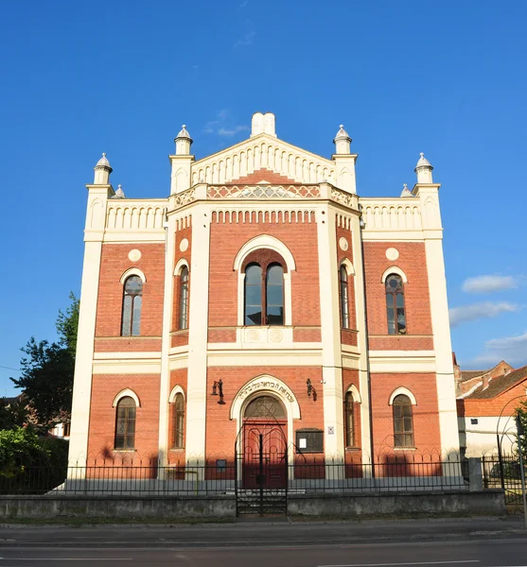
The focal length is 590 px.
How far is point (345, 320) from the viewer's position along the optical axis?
22.1 meters

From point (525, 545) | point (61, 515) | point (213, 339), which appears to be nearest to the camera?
point (525, 545)

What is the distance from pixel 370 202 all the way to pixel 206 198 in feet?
22.9

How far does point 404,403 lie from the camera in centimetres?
2238

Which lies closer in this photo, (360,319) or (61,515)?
(61,515)

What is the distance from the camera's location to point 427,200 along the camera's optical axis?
80.2 feet

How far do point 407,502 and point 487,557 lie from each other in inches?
245

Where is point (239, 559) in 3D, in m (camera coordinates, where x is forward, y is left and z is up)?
(11.03, 0.44, -5.19)

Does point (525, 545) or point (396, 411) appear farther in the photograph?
point (396, 411)

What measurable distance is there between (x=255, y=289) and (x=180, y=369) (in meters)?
3.99

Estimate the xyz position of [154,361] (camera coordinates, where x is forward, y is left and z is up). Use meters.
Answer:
(22.45, 4.15, -2.98)

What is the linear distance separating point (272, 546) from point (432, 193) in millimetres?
16475

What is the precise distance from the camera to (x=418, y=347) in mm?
22906

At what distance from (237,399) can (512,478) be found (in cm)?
995

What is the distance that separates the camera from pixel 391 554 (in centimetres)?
1172

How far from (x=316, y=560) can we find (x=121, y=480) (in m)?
10.1

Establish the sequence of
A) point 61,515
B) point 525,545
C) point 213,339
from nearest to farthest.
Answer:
point 525,545 → point 61,515 → point 213,339

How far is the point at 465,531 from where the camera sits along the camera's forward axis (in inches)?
570

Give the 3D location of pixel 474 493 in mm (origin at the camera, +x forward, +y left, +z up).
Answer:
(17281, -6199, -6185)

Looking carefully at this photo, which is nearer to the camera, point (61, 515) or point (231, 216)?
point (61, 515)

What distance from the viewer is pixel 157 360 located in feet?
73.7

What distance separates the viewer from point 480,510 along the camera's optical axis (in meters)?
17.1

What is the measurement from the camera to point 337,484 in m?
19.4
